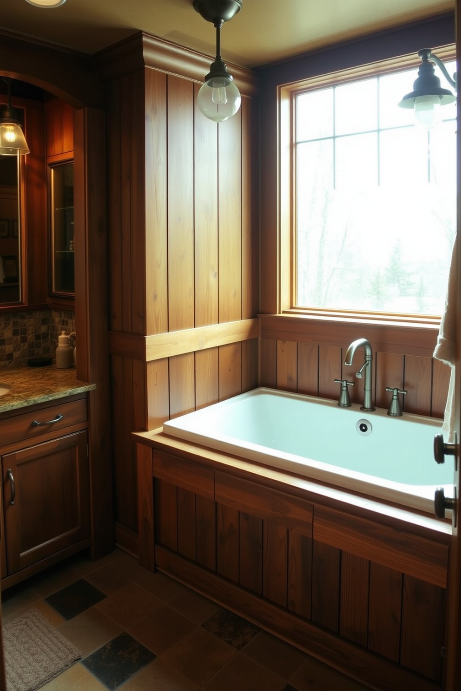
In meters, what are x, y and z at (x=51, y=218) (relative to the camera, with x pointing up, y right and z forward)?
(0.70, -0.99, 3.05)

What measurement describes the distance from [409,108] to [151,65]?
3.52 feet

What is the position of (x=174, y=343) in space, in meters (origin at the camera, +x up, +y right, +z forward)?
(0.01, -0.26, 2.54)

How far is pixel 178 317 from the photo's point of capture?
2564 millimetres

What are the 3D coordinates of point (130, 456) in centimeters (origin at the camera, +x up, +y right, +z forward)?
(-52, -47, 260)

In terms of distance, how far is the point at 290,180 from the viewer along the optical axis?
2920 mm

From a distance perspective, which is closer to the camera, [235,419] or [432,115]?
[432,115]

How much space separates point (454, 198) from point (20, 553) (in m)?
2.37

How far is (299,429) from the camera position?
2781 millimetres

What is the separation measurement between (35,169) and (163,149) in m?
0.98

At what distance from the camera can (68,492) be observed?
2502 millimetres

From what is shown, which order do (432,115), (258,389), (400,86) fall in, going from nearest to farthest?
(432,115) → (400,86) → (258,389)

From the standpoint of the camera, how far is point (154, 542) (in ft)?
8.18

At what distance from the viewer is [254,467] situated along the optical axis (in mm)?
2068

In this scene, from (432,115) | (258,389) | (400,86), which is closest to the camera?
(432,115)

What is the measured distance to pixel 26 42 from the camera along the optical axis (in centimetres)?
223

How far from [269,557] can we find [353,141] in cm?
196

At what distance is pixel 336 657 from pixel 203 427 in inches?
40.9

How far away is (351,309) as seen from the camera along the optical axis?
276 cm

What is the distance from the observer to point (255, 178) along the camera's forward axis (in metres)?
2.93

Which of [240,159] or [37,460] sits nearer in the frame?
[37,460]

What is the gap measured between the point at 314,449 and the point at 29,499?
1.34 meters
